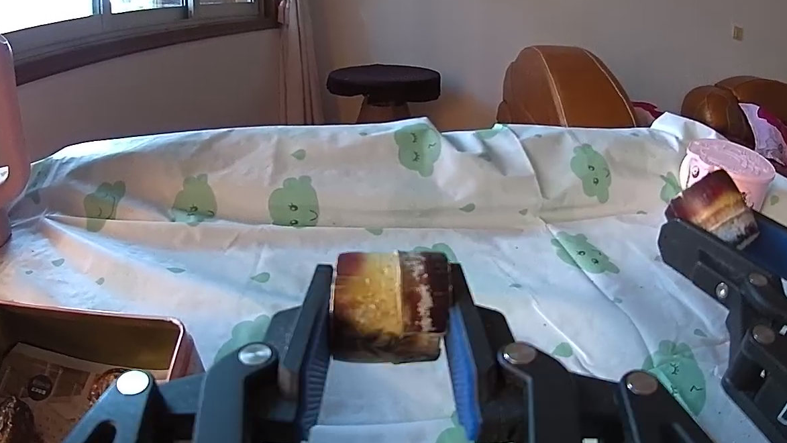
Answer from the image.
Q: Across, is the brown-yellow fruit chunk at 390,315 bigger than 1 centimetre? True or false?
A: true
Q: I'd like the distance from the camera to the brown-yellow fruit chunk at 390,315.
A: 95 millimetres
